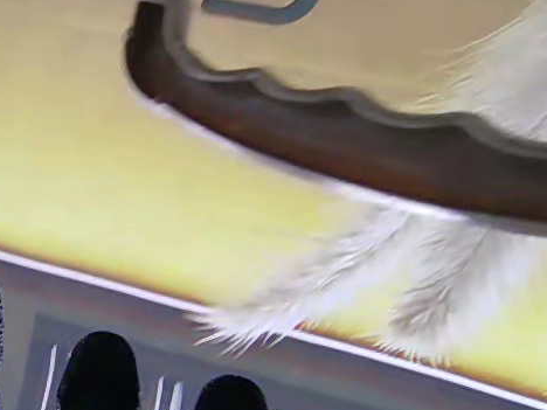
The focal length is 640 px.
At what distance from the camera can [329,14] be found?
356 millimetres

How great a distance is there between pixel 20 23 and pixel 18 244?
0.146 m

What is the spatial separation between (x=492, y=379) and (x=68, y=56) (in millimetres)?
293

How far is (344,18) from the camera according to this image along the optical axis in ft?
1.163

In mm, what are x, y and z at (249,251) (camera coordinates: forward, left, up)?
(384, 15, -27)

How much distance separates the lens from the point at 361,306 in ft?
1.201

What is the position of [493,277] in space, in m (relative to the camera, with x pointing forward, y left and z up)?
(0.346, -0.098, -0.034)

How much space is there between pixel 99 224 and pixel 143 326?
0.070 metres

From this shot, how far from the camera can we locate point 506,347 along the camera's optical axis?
35.8 centimetres

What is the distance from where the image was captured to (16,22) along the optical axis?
1.261 ft

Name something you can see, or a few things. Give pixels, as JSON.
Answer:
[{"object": "brown grip", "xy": [461, 161]}]

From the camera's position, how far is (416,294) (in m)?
0.356

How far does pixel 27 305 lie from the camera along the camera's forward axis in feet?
1.350

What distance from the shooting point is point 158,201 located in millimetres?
387

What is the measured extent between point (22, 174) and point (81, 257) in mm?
67
